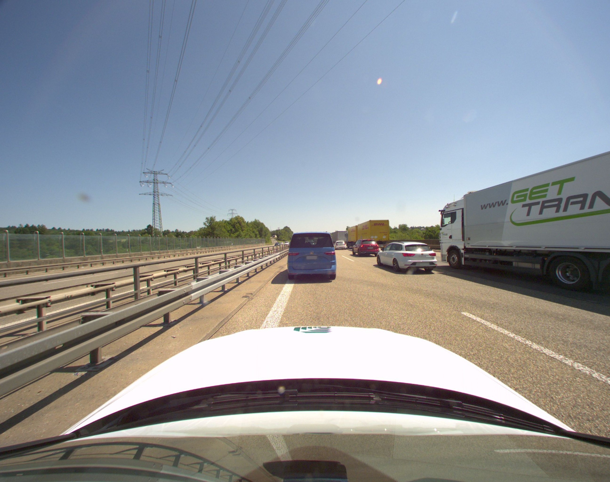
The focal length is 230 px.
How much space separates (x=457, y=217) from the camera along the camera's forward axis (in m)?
11.6

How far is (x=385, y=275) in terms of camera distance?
9.56 metres

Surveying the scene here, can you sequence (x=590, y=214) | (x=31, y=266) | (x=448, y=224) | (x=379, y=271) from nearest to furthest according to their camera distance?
1. (x=590, y=214)
2. (x=379, y=271)
3. (x=448, y=224)
4. (x=31, y=266)

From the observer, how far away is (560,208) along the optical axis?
676 cm

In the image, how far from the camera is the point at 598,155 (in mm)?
5843

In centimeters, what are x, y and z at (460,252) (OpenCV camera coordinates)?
(744, 61, 1122)

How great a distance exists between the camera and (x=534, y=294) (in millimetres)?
6078

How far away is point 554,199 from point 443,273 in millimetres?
4463

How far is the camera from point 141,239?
1281 inches

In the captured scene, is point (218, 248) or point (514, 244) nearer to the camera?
point (514, 244)

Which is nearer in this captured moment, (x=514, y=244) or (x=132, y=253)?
(x=514, y=244)

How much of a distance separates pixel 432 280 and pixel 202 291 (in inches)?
300

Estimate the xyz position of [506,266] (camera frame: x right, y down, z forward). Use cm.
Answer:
(747, 100, 863)

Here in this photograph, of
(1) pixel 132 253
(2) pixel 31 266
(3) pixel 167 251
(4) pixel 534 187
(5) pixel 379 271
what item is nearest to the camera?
(4) pixel 534 187

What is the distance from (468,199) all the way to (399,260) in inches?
169

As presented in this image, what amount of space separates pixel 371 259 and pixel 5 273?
1131 inches

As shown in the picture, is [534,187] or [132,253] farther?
[132,253]

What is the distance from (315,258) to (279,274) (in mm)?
2539

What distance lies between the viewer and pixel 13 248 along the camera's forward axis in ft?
60.6

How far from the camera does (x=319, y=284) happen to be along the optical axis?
7.93 m

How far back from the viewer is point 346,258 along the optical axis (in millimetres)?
18910

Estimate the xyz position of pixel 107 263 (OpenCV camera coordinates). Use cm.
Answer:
(-2373, 271, 2688)

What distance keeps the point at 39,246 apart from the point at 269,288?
86.8 ft
